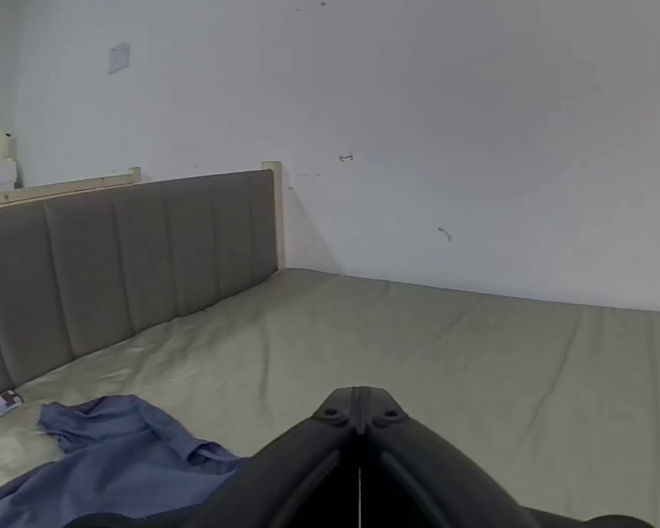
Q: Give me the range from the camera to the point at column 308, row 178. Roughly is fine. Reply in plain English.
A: The camera's distance to the point at column 308, row 178 comes out to 129 cm.
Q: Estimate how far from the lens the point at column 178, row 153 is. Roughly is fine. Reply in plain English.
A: The camera is separated from the point at column 178, row 153 by 157 cm.
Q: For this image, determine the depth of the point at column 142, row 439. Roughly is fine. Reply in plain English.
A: The z-distance from the camera to the point at column 142, row 439 is 49 cm.
